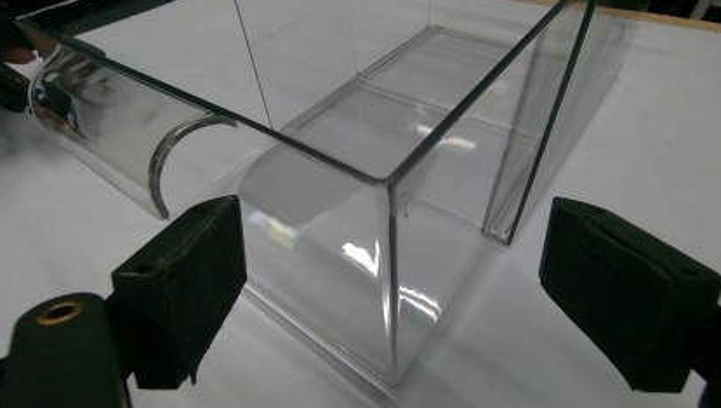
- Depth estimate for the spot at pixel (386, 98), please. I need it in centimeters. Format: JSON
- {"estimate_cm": 26.2}
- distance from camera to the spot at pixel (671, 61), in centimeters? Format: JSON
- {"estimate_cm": 26.7}
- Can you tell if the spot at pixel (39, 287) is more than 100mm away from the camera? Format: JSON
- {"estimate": true}
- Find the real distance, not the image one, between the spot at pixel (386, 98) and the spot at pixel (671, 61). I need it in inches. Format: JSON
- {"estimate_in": 8.2}
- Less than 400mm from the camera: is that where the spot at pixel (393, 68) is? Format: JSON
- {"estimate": true}
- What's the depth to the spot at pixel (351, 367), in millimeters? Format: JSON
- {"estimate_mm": 139}
